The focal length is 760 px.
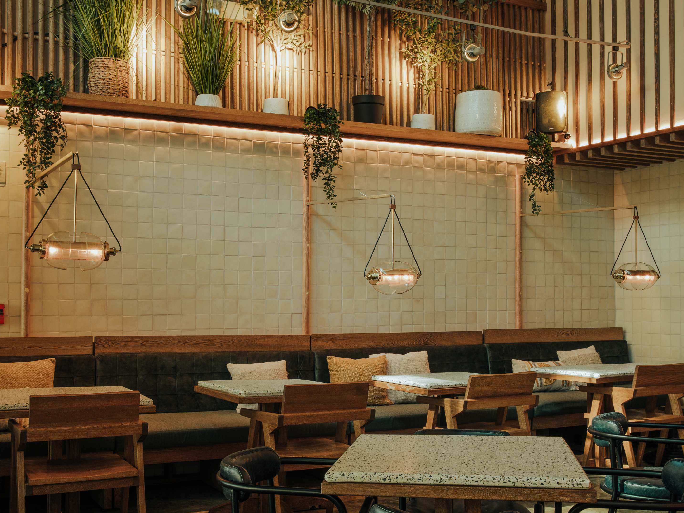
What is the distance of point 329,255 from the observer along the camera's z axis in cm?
693

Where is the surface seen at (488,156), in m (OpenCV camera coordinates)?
(1.50, -1.02, 7.75)

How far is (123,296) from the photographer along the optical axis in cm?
610

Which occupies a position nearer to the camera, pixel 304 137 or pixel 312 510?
pixel 312 510

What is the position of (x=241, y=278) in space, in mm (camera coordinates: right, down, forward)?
(-864, 193, 6553)

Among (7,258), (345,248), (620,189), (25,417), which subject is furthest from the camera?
(620,189)

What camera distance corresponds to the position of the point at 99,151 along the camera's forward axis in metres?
6.07

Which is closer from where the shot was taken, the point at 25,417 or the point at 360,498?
the point at 25,417

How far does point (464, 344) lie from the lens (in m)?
7.32

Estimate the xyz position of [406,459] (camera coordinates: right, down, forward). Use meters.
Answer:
(0.21, 0.66, 2.47)

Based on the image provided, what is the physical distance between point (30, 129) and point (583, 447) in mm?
5426

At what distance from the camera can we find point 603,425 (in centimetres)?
371

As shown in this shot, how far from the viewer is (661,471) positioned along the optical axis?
10.0 feet

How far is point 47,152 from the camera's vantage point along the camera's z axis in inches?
217

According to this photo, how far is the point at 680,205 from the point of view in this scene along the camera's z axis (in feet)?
25.1

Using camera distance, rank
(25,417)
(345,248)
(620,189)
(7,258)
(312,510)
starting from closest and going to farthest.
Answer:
(25,417), (312,510), (7,258), (345,248), (620,189)

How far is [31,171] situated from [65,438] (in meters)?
2.44

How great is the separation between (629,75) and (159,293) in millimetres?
4855

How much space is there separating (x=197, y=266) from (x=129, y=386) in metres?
1.15

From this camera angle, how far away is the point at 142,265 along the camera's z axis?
618 centimetres

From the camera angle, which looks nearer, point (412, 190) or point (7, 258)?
point (7, 258)

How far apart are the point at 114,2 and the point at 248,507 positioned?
155 inches

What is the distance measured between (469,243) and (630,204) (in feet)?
6.56
